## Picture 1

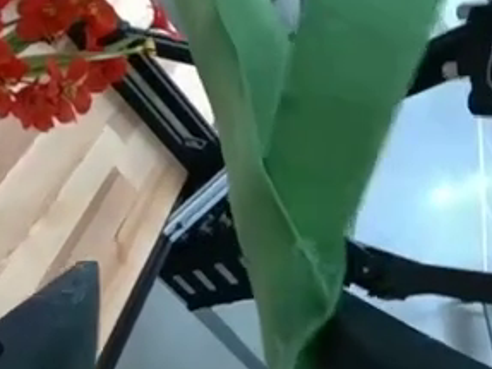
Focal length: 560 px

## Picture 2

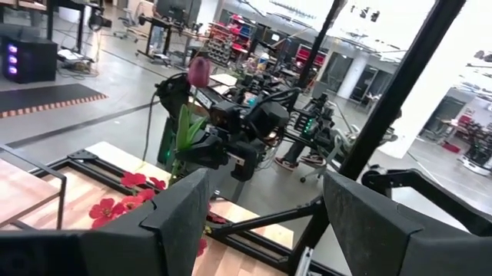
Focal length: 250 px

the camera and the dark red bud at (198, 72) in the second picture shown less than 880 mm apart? Yes
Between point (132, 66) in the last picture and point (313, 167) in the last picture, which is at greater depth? Point (132, 66) in the last picture
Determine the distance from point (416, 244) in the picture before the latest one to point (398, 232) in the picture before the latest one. 208 mm
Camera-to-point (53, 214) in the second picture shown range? 591 mm
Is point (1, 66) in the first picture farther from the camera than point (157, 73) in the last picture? No
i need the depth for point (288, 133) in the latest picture 1803 mm
